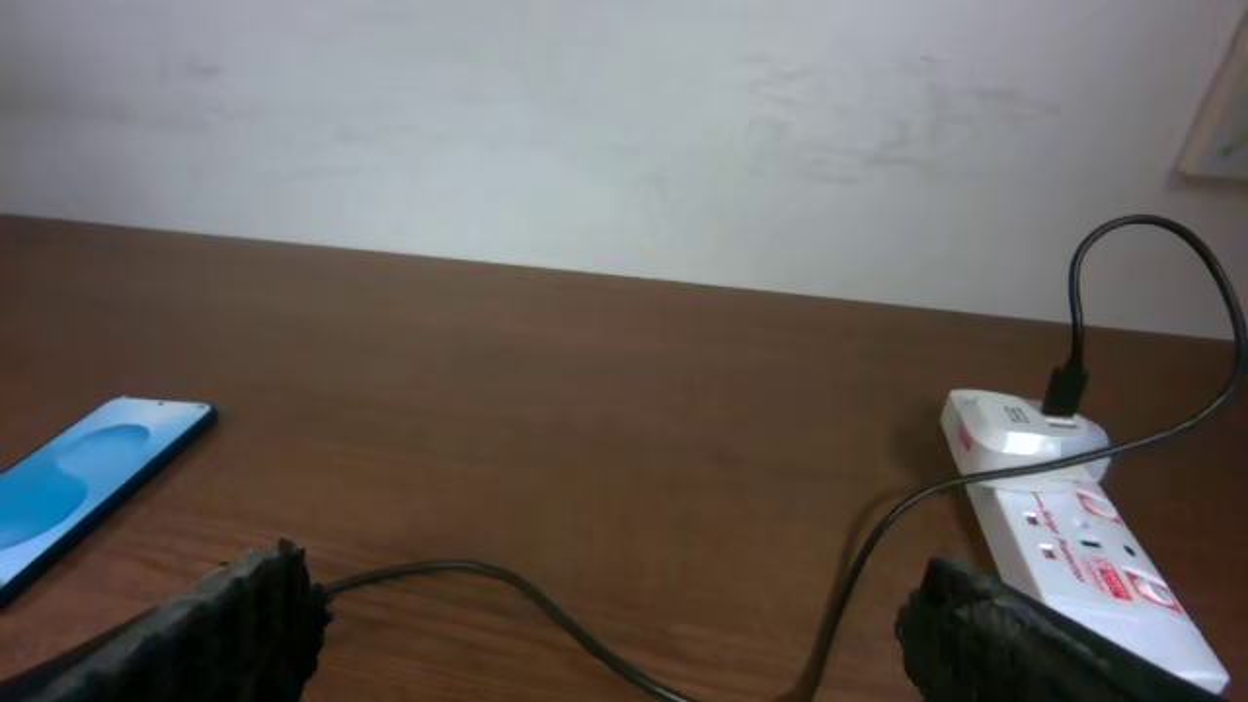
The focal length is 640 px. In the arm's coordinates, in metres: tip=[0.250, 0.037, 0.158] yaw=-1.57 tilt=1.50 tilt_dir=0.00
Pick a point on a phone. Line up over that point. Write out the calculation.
Phone: at (84, 470)
Spot straight below the gripper: below the picture
Offset right in the picture ≈ -0.294 m
Offset up in the picture ≈ 0.205 m
Picture right, in the arm's axes = (cos(yaw), sin(yaw)) = (cos(-1.57), sin(-1.57)) = (0.001, -1.000)
Picture up, in the arm's axes = (-sin(yaw), cos(yaw)) = (1.000, 0.001)
Move = offset right × picture right + offset up × picture up = -0.294 × (0.001, -1.000) + 0.205 × (1.000, 0.001) = (0.205, 0.294) m
Goal = tip + move = (0.250, 0.037) + (0.205, 0.294) = (0.455, 0.331) m
Length of the move = √(0.205² + 0.294²) = 0.358 m
Lined up to begin with (within 0.02 m)? 0.358 ≥ 0.02, so no
